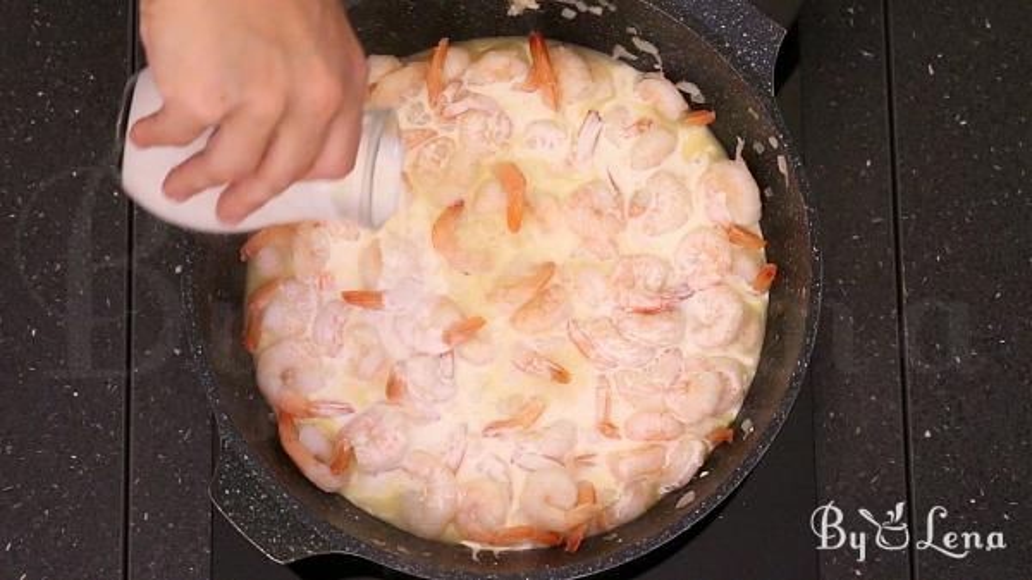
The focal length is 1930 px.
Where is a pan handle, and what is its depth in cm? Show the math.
Pixel: (262, 508)
Edges: (219, 427), (307, 556)
Size in pixels = sqrt((307 - 219)^2 + (556 - 427)^2) = 156 px
Real size ≈ 6.6 cm
Depth = focal length * real size / size in pixels = 1930 * 6.6 / 156 = 81.7 cm
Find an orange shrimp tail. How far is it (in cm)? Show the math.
Pixel: (542, 71)
Edges: (534, 31), (552, 109)
Size in pixels = sqrt((552 - 534)^2 + (109 - 31)^2) = 80 px
Real size ≈ 3.5 cm
Depth = focal length * real size / size in pixels = 1930 * 3.5 / 80 = 84.4 cm
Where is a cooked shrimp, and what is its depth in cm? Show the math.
Pixel: (608, 345)
Edges: (566, 327), (651, 360)
Size in pixels = sqrt((651 - 566)^2 + (360 - 327)^2) = 91 px
Real size ≈ 3.9 cm
Depth = focal length * real size / size in pixels = 1930 * 3.9 / 91 = 82.7 cm
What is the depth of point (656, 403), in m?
0.831
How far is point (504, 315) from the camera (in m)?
0.832
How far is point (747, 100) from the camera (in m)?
0.829
